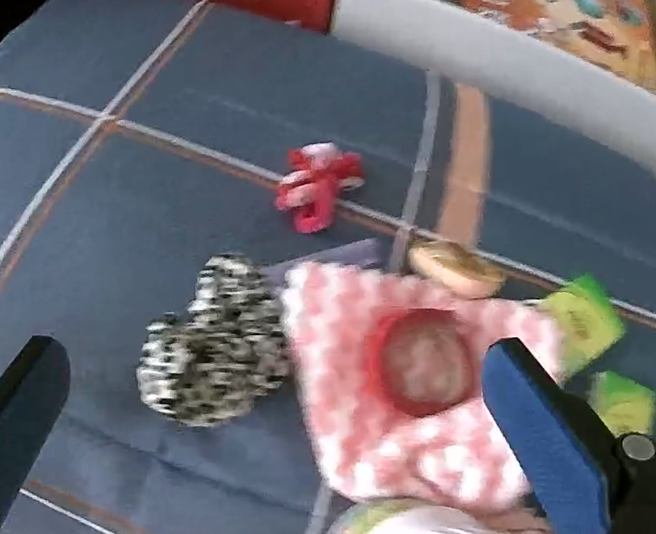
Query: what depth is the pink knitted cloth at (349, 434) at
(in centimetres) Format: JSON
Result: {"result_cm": 22.5}
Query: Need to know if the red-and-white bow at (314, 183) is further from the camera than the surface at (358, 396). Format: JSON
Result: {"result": true}
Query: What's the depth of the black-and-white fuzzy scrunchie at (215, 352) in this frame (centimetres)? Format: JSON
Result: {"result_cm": 21.6}
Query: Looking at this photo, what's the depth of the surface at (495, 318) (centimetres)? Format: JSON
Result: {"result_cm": 25.5}
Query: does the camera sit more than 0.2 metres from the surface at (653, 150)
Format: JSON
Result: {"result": true}
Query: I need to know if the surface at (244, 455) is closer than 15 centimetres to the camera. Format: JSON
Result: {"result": false}
